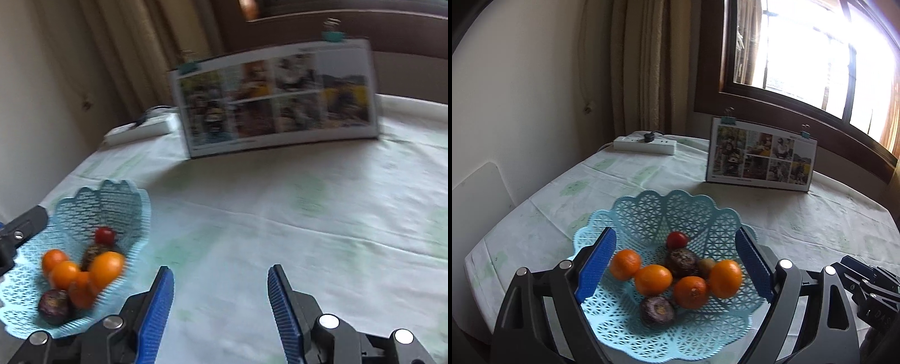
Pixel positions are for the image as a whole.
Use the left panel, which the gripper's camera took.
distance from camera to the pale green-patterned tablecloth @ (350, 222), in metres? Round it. 0.22 m
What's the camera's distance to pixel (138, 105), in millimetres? 889 mm
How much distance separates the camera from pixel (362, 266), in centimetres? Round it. 18 cm
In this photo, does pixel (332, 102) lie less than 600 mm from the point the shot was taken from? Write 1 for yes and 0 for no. 1
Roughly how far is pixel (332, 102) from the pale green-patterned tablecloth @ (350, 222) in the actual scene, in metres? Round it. 0.18 m
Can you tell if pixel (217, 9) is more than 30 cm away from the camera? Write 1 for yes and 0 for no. 1
